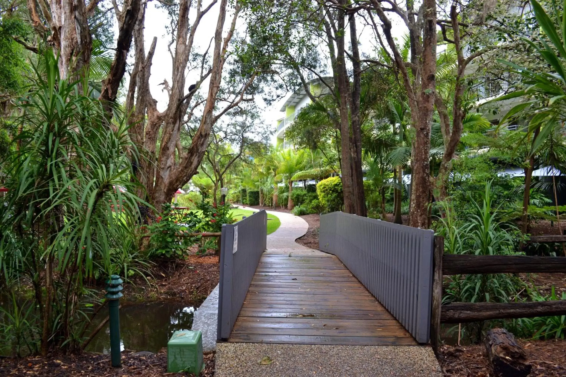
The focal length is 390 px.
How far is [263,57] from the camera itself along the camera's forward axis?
37.8ft

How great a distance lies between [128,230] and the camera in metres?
3.34

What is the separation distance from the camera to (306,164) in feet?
106

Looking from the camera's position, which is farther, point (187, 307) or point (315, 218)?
point (315, 218)

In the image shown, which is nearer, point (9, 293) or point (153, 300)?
point (9, 293)

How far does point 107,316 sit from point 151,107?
24.7 ft

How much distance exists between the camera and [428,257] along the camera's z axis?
3740mm

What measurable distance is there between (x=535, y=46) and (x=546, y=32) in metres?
0.53

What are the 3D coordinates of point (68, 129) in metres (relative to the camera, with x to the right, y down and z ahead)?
(-1.81, -0.50, 3.28)

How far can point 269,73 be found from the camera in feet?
50.1

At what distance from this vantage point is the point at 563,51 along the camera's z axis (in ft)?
10.6

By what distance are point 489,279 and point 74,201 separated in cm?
521

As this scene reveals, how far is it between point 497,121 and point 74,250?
21.9m

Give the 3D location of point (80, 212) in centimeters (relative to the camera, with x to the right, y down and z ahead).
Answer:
(-155, 18, 296)

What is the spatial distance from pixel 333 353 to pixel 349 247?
4.04m

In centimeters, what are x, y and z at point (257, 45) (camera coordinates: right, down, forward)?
(-72, -407, 1107)

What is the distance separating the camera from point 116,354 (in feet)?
11.2

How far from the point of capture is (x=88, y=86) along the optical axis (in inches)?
151

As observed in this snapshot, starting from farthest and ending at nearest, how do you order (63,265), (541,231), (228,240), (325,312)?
(541,231) > (325,312) > (228,240) > (63,265)

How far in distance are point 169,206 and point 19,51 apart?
19.7 feet

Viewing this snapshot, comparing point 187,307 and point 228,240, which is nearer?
point 228,240

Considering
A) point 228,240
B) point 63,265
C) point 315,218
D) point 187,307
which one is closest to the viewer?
point 63,265

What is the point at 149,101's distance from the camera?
438 inches
